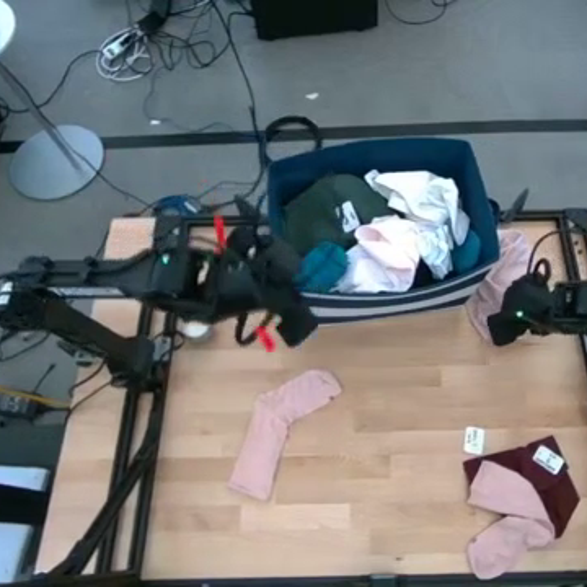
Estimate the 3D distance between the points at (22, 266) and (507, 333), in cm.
77.1
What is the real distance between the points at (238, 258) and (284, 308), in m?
0.100
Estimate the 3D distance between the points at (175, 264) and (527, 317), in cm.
56.6
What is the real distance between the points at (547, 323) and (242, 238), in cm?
53.2
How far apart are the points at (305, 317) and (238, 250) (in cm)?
14.1
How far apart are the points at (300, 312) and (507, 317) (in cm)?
43.5
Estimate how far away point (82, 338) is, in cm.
78.9
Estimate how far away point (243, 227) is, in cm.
75.2
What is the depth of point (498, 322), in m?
0.970
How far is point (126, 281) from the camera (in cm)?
60.2
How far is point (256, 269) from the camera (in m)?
0.603
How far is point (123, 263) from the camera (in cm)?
61.8
